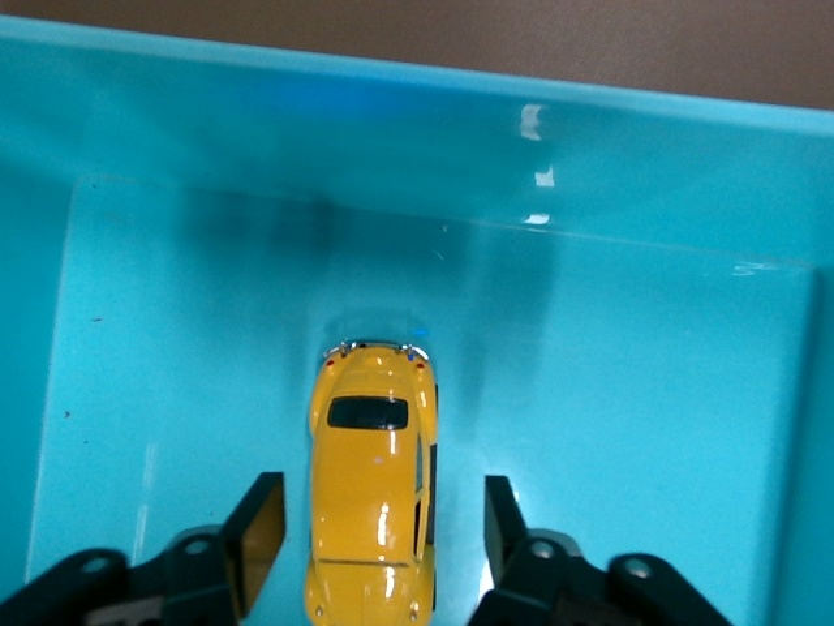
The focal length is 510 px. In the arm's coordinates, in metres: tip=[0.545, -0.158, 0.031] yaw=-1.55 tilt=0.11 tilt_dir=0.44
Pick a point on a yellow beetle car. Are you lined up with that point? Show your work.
Yellow beetle car: pixel (372, 497)
Going straight down, the gripper lands at: (386, 498)
Gap right in the picture ~ -0.004 m
Gap up in the picture ~ 0.002 m
Picture right, in the arm's axes = (cos(yaw), sin(yaw)) = (cos(-1.55), sin(-1.55)) = (0.021, -1.000)
Picture up, in the arm's axes = (-sin(yaw), cos(yaw)) = (1.000, 0.021)
Move = gap right * picture right + gap up * picture up = -0.004 * (0.021, -1.000) + 0.002 * (1.000, 0.021) = (0.002, 0.004) m
New position = tip + move = (0.545, -0.158) + (0.002, 0.004) = (0.547, -0.154) m
Length of the move = sqrt(0.002**2 + 0.004**2) = 0.004 m
Lined up (within 0.02 m)? 0.004 < 0.02, so yes
